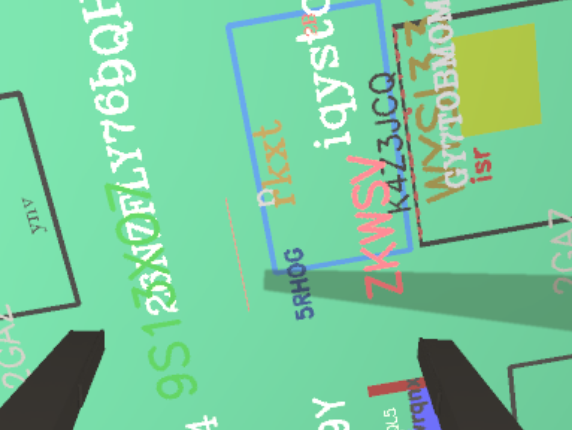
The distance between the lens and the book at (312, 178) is 16 centimeters.
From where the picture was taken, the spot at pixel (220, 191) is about 16 centimeters away.
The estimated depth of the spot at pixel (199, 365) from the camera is 18 centimeters.
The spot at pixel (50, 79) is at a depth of 15 centimeters.
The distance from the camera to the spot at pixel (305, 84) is 15 centimeters.
